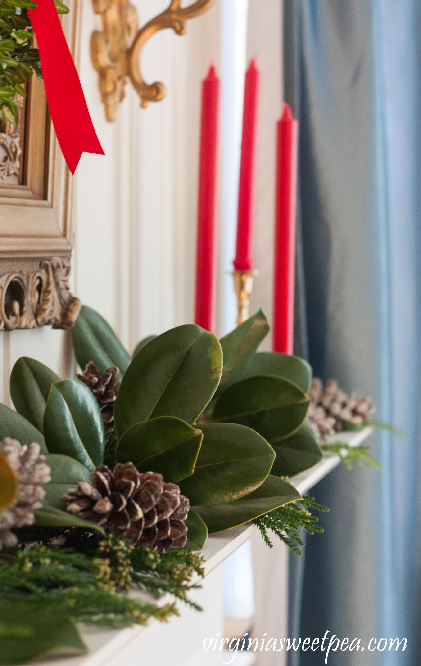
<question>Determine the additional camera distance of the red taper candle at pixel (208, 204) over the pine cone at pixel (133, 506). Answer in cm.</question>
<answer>34 cm more distance.</answer>
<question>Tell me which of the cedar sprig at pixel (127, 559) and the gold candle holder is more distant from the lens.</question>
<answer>The farther one is the gold candle holder.</answer>
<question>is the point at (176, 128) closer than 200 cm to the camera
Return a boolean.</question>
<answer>true</answer>
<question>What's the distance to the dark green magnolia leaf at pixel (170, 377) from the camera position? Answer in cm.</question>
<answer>The dark green magnolia leaf at pixel (170, 377) sits about 52 cm away.</answer>
